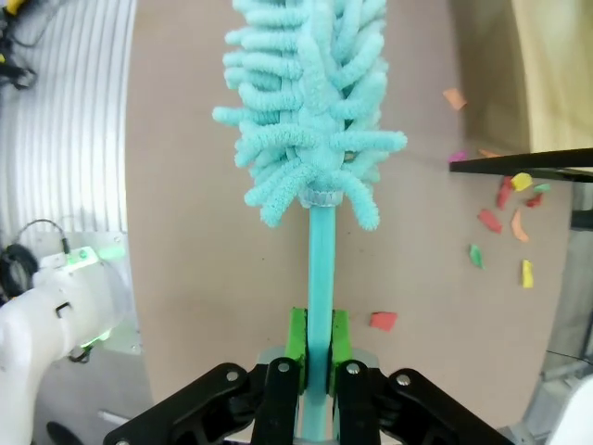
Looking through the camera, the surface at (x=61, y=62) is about 20 in away.
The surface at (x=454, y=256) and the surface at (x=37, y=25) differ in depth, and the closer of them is the surface at (x=454, y=256).
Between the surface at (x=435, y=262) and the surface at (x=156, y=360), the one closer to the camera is the surface at (x=435, y=262).
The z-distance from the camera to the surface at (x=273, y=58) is 4 in.
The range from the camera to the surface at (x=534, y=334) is 13 in.
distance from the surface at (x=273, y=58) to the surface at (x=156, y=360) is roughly 16 in
